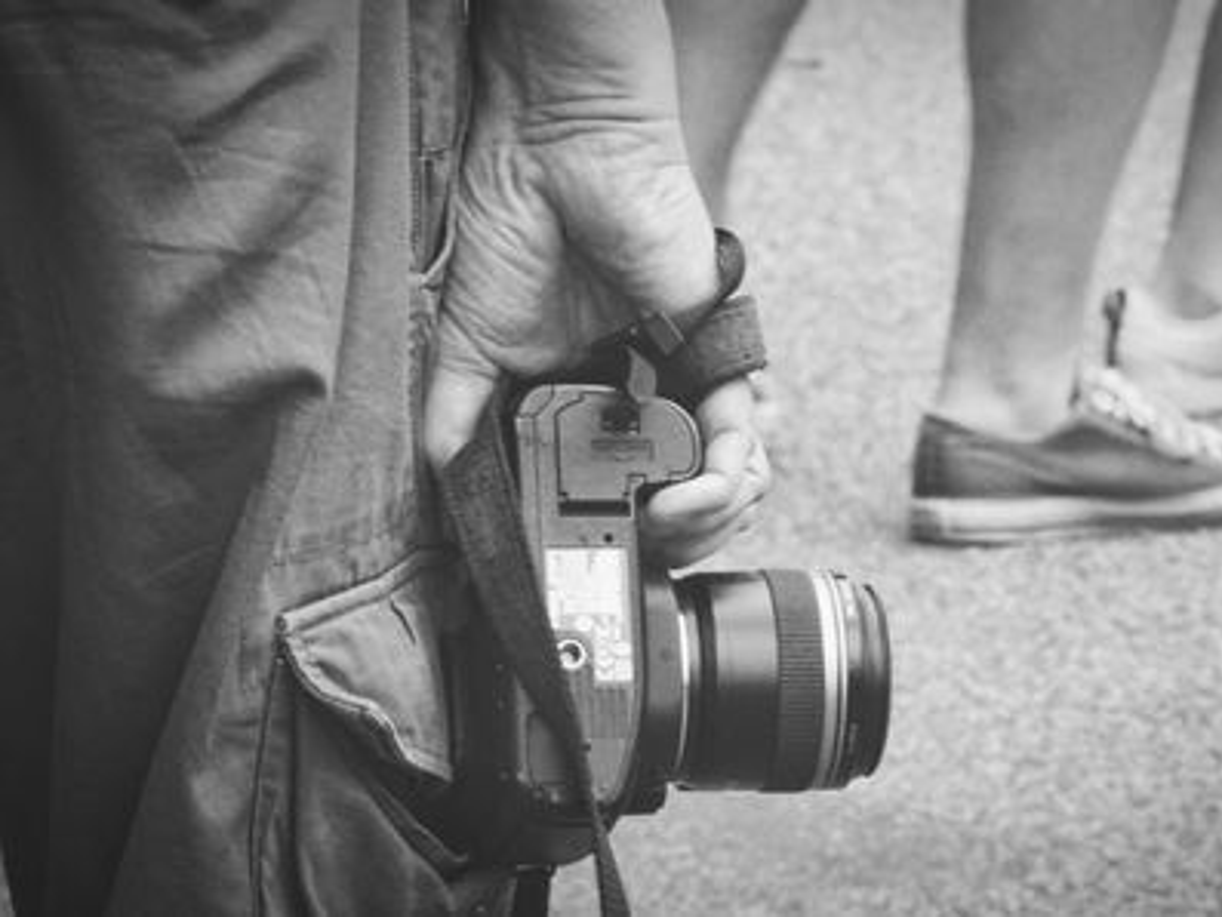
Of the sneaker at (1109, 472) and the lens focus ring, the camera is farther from the sneaker.
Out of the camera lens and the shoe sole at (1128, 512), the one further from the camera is the shoe sole.
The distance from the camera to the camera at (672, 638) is 1080 millimeters.
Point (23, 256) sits 942 millimeters from the camera.
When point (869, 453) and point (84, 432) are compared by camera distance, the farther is point (869, 453).
